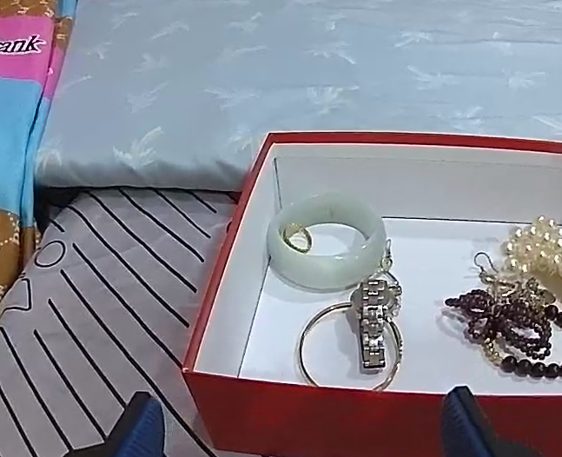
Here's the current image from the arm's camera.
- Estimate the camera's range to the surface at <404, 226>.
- 14 inches
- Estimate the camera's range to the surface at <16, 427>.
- 10 inches
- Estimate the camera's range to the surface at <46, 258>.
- 14 inches
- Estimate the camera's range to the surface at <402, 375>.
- 10 inches
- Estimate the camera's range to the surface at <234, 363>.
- 10 inches
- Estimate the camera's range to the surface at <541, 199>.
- 13 inches
